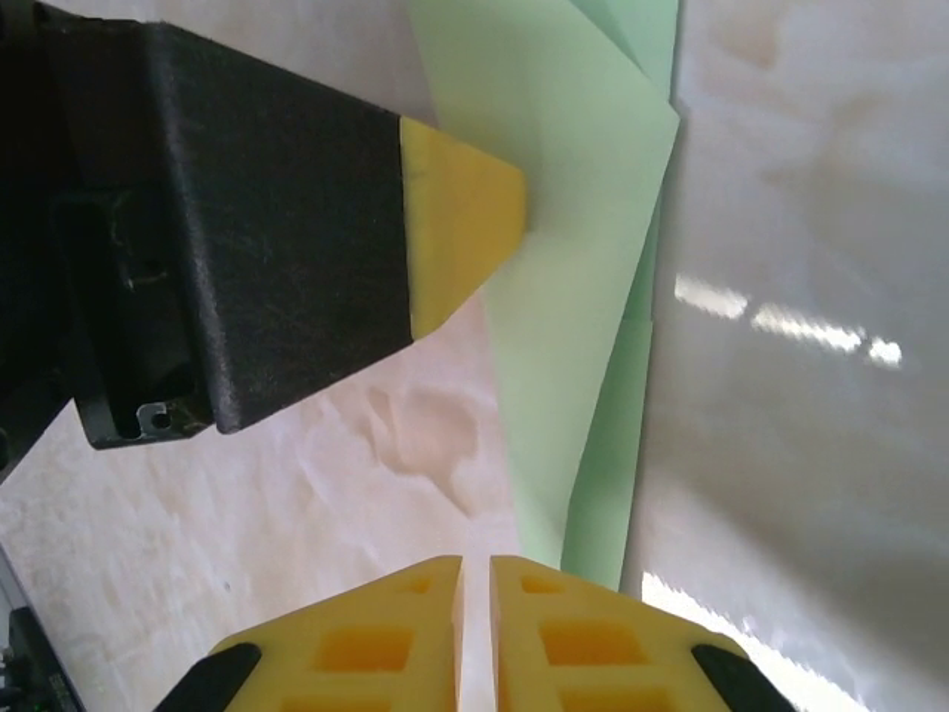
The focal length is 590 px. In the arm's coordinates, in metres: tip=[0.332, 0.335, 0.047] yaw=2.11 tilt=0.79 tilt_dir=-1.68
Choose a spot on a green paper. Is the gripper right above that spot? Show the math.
Green paper: at (528, 82)
Where the gripper would land: (584, 531)
Offset right in the picture ≈ -0.010 m
Offset up in the picture ≈ 0.094 m
Picture right, in the arm's axes = (cos(yaw), sin(yaw)) = (cos(2.11), sin(2.11)) = (-0.513, 0.858)
Picture up, in the arm's axes = (-sin(yaw), cos(yaw)) = (-0.858, -0.513)
Move = offset right × picture right + offset up × picture up = -0.010 × (-0.513, 0.858) + 0.094 × (-0.858, -0.513) = (-0.076, -0.057) m
Target = tip + move = (0.332, 0.335) + (-0.076, -0.057) = (0.256, 0.278) m
Distance to move = √((-0.076)² + (-0.057)²) = 0.095 m
Lined up (within 0.02 m)? 0.095 ≥ 0.02, so no
